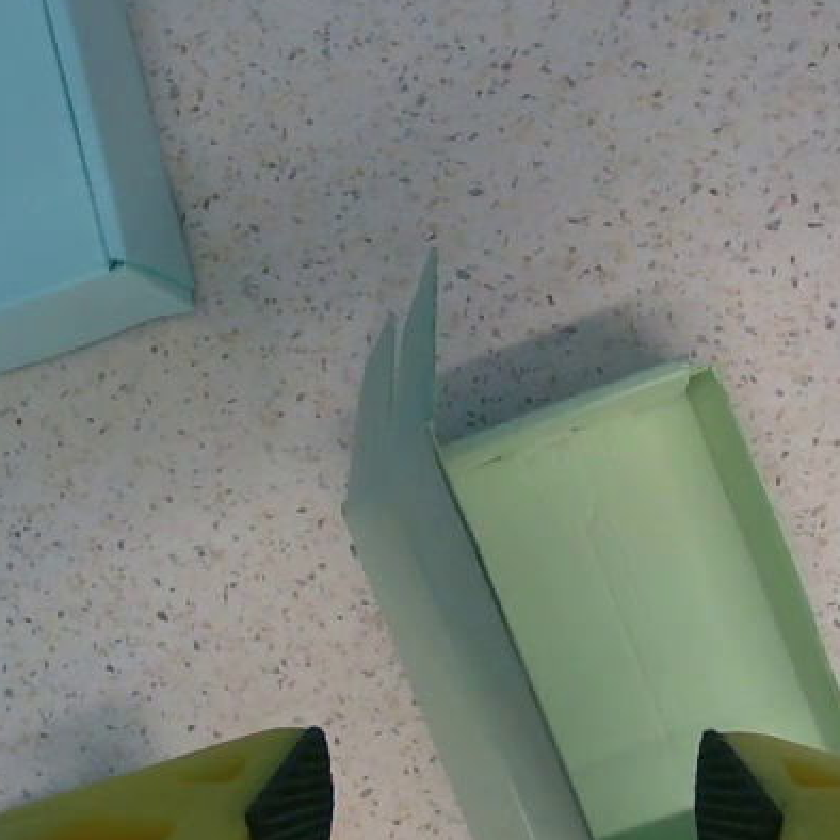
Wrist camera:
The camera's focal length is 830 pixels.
1. how far forward must the claw go to be level with the light blue box seen at [1, 233]
roughly 17.8cm
2. quick check: the light blue box seen at [1, 233] left or right of the tool tip
left
3. gripper cam: up or down to line up with the light blue box seen at [1, 233]?
up
